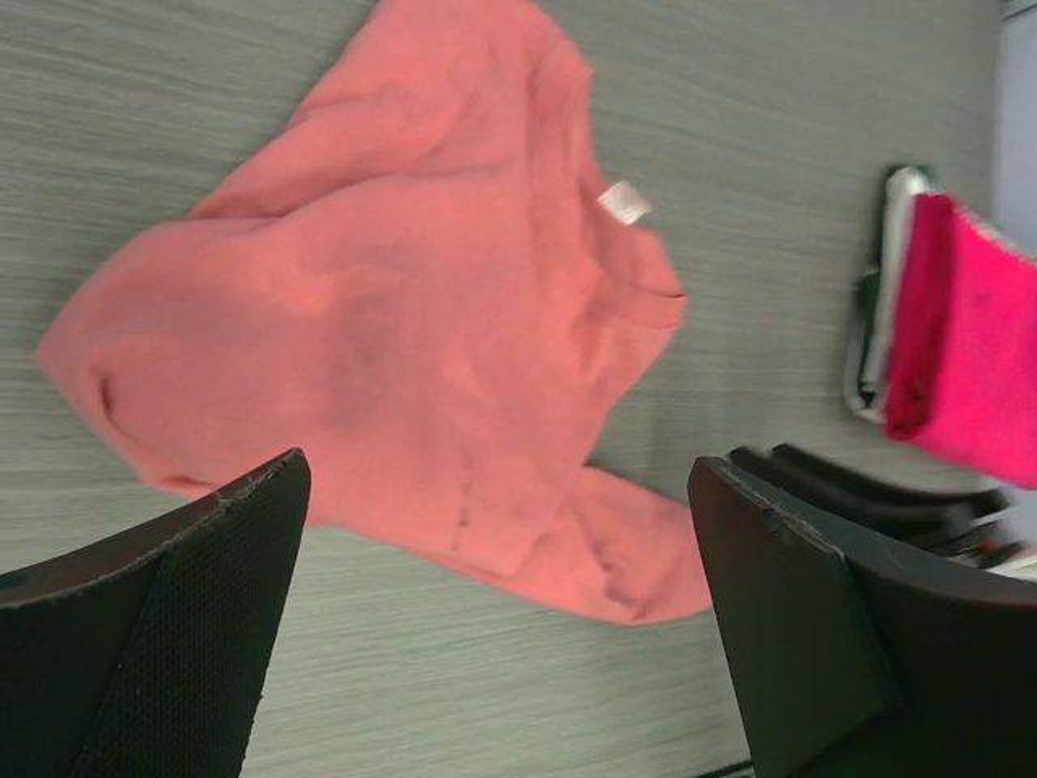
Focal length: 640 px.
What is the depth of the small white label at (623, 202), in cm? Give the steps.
Actual span ≈ 2.6 cm
Edges: (609, 188), (639, 217)
Span in pixels = √((639 − 609)² + (217 − 188)²) = 42 px
Depth = focal length × actual span / span in pixels = 640 × 2.6 / 42 = 39.6 cm
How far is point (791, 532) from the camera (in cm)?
9.9
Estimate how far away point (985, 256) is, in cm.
51.7
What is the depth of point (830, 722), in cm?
8.8
